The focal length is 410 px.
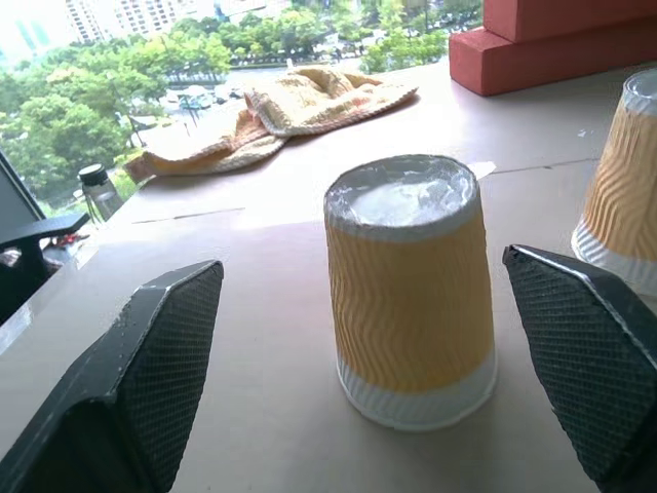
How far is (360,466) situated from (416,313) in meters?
0.06

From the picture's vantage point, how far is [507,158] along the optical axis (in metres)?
0.33

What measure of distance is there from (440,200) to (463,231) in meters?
0.01

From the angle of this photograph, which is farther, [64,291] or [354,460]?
[64,291]

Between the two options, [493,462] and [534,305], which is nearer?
[534,305]

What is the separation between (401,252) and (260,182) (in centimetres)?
29.3

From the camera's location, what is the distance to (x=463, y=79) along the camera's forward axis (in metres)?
0.49

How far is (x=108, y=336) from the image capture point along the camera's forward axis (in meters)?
0.07

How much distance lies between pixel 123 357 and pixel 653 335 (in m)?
0.08

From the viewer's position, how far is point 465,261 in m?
0.14

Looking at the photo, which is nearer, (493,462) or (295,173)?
(493,462)

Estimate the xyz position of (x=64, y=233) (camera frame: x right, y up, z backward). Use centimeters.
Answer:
(-45.9, 2.4, -70.1)

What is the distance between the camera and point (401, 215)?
0.13 metres

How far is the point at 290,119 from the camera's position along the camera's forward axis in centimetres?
46.5

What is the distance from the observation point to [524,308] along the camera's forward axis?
0.10 m

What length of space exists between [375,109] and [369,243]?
38.7 cm

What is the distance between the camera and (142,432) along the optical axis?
6.2 centimetres

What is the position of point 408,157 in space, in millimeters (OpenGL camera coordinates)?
(32, 35, -159)

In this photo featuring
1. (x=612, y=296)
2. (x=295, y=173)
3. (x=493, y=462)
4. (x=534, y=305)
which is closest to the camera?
(x=612, y=296)

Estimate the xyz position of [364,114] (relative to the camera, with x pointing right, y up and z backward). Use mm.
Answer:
(43, 155, -473)

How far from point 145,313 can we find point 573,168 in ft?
1.05

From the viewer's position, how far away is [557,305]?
0.260 ft

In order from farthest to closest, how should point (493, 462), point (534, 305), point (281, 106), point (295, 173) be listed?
point (281, 106) > point (295, 173) > point (493, 462) > point (534, 305)
